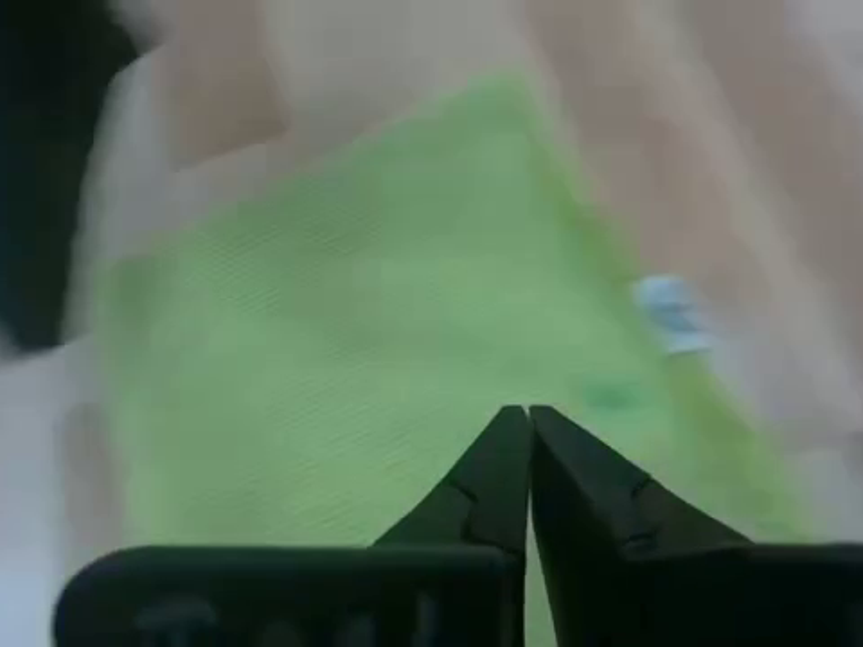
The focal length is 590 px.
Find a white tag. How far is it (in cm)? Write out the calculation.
Location: (666, 302)
Edges: (654, 275), (687, 351)
Apparent size = √((687 - 654)² + (351 - 275)²) = 83 px
True size ≈ 2.3 cm
Distance from the camera = focal length × true size / apparent size = 590 × 2.3 / 83 = 16.3 cm
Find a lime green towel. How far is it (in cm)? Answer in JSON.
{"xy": [398, 297], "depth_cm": 17.2}
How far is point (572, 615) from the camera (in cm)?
7.7
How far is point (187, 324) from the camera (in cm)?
18.0
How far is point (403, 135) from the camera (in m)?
0.191
